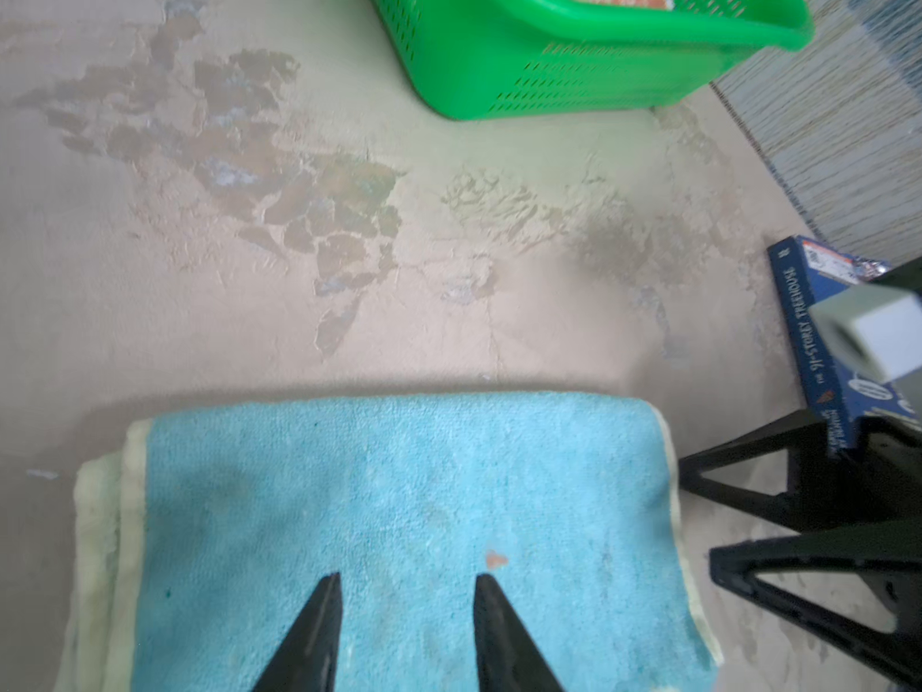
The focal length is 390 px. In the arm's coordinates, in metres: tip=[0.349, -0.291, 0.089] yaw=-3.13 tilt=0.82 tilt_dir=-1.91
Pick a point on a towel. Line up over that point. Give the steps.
Towel: at (410, 493)
Where the gripper would land: (348, 519)
Gap right in the image ≈ 0.027 m
Gap up in the image ≈ 0.009 m
Image right, in the arm's axes = (cos(yaw), sin(yaw)) = (cos(-3.13), sin(-3.13)) = (-1.000, -0.012)
Image up, in the arm's axes = (-sin(yaw), cos(yaw)) = (0.012, -1.000)
Move = gap right · image right + gap up · image up = 0.027 · (-1.000, -0.012) + 0.009 · (0.012, -1.000) = (-0.027, -0.009) m
New position = tip + move = (0.349, -0.291) + (-0.027, -0.009) = (0.322, -0.300) m
Distance to move = √((-0.027)² + (-0.009)²) = 0.028 m
Lined up before the move (within 0.02 m)? 0.028 ≥ 0.02, so no
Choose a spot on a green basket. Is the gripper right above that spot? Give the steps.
Green basket: at (494, 59)
Where the gripper would land: (348, 519)
Gap right in the image ≈ 0.064 m
Gap up in the image ≈ 0.214 m
Image right, in the arm's axes = (cos(yaw), sin(yaw)) = (cos(-3.13), sin(-3.13)) = (-1.000, -0.012)
Image up, in the arm's axes = (-sin(yaw), cos(yaw)) = (0.012, -1.000)
Move = gap right · image right + gap up · image up = 0.064 · (-1.000, -0.012) + 0.214 · (0.012, -1.000) = (-0.061, -0.215) m
New position = tip + move = (0.349, -0.291) + (-0.061, -0.215) = (0.288, -0.506) m
Distance to move = √((-0.061)² + (-0.215)²) = 0.223 m
Lined up (within 0.02 m)? 0.223 ≥ 0.02, so no
